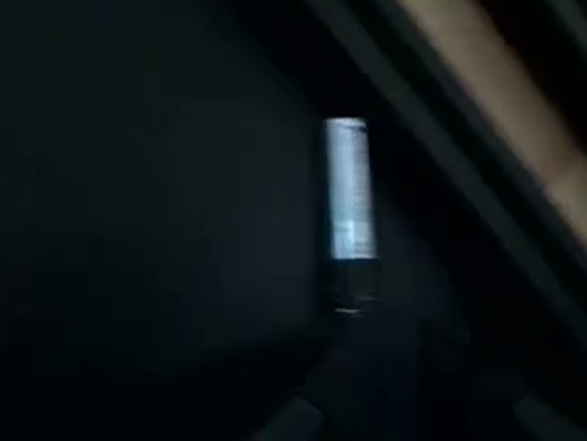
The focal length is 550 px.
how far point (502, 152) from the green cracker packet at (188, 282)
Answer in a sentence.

I don't see the green cracker packet anywhere in the frame.

Checking: how far is point (387, 101) from my camera right now? Tell me briefly.

Approximately 13 cm.

Find a silvery battery and give the pixel.

(347, 193)

Tell me the distance from the viewpoint to point (24, 186). Tell me briefly.

12 cm, roughly.

